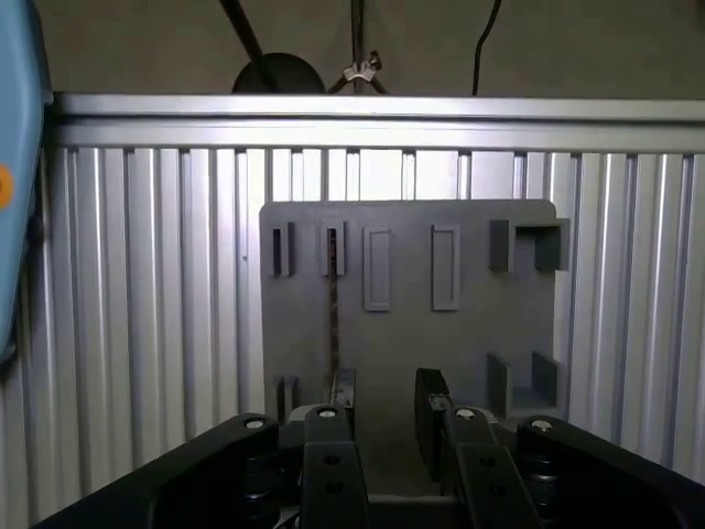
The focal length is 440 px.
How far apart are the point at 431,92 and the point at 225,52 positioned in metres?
0.528

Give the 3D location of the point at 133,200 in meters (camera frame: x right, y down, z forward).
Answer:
(-0.158, -0.050, 0.311)

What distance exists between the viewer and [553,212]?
11.93 inches

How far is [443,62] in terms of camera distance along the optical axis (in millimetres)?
1078

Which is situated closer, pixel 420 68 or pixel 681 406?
pixel 681 406

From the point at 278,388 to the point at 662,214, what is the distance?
0.977 ft

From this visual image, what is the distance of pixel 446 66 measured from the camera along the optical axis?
1.078 m

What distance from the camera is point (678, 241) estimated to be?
310 millimetres

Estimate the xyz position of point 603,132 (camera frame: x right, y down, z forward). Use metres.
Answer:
(0.178, -0.097, 0.307)

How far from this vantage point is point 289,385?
29.6cm

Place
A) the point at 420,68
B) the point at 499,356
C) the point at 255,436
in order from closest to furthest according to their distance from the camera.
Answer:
the point at 255,436
the point at 499,356
the point at 420,68

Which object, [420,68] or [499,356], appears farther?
[420,68]

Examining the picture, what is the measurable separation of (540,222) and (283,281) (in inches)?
6.79

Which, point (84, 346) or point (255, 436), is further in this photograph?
point (84, 346)

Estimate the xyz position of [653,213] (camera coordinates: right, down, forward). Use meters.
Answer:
(0.216, -0.040, 0.309)

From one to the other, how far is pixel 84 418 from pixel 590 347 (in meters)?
0.377

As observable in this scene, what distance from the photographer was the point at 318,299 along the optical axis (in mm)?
306

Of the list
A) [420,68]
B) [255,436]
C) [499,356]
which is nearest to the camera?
[255,436]

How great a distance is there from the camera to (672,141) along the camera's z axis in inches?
12.05

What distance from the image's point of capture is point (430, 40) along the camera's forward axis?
107.6 cm

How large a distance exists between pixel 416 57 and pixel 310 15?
0.289 m

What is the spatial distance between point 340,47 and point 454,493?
116.7 centimetres

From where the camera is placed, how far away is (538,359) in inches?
11.84
